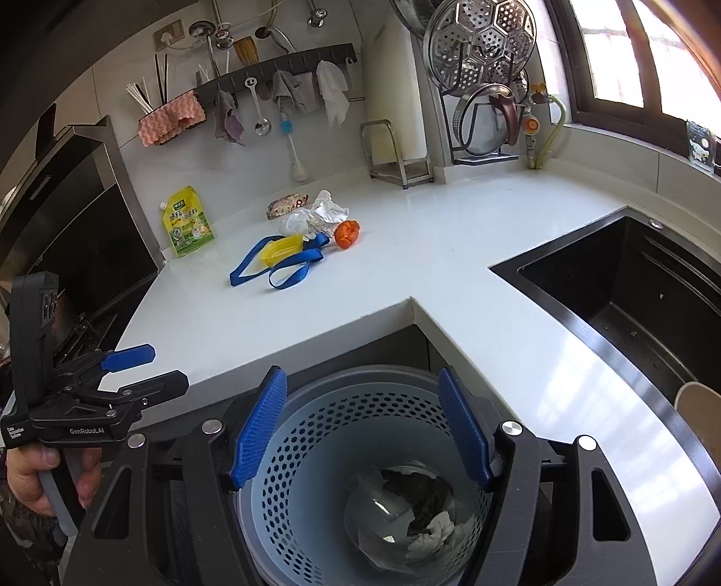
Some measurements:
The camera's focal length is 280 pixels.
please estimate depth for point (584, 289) 13.0 in.
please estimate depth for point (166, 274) 22.9 in.
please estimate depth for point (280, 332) 11.1 in.
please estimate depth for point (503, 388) 6.7 in.
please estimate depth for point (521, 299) 9.1 in.
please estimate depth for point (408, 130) 18.5 in.
